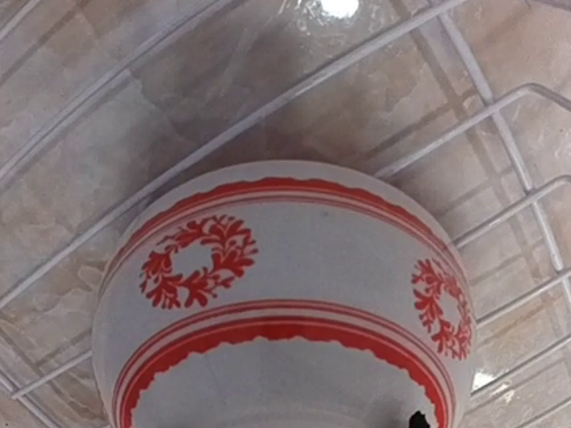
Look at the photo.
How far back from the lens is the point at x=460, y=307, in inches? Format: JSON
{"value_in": 4.4}
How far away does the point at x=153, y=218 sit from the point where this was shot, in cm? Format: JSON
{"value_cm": 11.5}
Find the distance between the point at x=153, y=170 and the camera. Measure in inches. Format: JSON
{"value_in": 5.8}
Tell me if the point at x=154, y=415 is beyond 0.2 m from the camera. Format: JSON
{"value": false}
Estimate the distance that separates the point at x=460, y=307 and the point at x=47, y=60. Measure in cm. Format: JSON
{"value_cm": 14.2}
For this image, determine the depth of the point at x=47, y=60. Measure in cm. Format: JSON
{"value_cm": 13.5}
